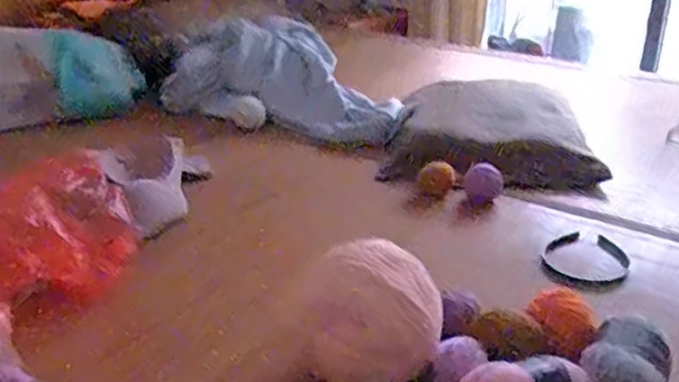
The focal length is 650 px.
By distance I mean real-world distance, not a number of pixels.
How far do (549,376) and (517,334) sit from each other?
0.057 m

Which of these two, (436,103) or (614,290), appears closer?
(614,290)

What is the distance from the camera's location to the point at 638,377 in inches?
24.36

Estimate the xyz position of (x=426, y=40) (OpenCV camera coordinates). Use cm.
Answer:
(35.7, -62.0, 268.0)

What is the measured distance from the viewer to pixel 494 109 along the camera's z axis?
4.208ft

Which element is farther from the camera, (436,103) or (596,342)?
(436,103)

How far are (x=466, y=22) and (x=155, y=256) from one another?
1.893 meters

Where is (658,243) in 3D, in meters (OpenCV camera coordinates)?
(0.472, 0.078, 0.964)

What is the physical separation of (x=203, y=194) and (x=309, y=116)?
33.0cm

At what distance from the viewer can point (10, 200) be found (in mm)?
757

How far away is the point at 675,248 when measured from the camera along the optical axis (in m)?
0.947

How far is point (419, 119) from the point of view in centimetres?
133.2

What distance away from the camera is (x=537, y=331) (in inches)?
26.58

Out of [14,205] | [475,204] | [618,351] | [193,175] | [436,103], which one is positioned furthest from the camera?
[436,103]

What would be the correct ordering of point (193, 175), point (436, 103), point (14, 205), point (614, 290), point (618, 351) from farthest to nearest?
point (436, 103)
point (193, 175)
point (614, 290)
point (14, 205)
point (618, 351)

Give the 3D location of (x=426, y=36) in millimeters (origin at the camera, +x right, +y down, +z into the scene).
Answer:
(356, -633, 2673)

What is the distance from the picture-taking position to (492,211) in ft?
3.489

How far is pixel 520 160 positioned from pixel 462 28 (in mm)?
1666

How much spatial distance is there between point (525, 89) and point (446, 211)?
1.404 ft

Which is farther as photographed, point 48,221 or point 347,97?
point 347,97

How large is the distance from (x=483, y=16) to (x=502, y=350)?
2.176 metres

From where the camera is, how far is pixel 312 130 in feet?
4.548

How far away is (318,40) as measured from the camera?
6.089 ft
